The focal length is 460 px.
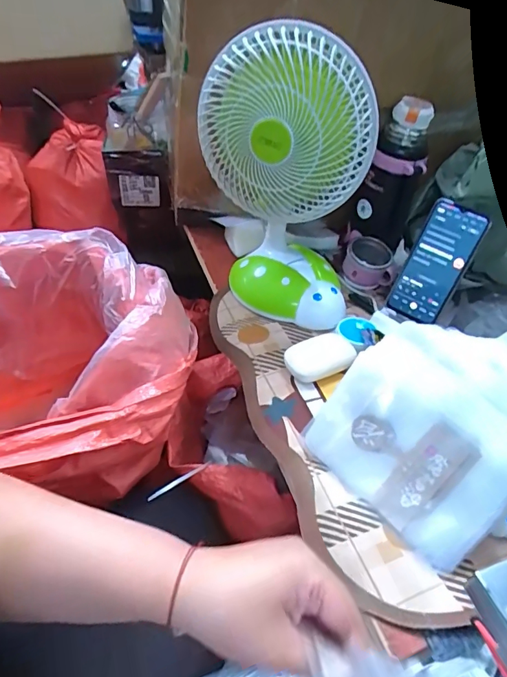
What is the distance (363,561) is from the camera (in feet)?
1.361

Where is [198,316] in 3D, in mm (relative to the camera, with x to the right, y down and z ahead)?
(-110, -43, 917)

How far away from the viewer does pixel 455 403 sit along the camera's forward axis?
44.1cm

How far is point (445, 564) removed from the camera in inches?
16.05

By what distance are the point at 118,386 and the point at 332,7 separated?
53.6cm

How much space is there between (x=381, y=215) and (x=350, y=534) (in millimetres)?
507

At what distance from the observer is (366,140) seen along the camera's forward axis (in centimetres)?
51.2

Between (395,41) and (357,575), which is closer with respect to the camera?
(357,575)

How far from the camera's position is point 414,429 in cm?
44.9

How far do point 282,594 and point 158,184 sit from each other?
75.0cm

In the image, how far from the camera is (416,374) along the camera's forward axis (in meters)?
0.461

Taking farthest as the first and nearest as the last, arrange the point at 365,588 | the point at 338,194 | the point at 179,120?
the point at 179,120 > the point at 338,194 > the point at 365,588

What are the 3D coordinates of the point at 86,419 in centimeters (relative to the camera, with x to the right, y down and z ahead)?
(-17.6, 8.5, 48.2)

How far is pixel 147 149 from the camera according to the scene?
2.715 feet

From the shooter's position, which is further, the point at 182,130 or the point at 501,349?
the point at 182,130

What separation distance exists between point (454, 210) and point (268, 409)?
351 mm

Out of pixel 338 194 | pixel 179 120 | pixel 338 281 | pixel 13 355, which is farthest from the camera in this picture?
pixel 179 120

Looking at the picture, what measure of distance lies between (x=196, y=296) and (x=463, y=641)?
32.00 inches

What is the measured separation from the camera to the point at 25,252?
0.536m

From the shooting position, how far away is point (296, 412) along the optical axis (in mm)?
535

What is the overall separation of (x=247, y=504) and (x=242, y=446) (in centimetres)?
15.8

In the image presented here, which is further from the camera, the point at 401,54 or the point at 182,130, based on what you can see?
the point at 182,130

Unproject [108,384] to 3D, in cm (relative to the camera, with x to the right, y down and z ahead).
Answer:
(-16.0, 5.0, 50.6)
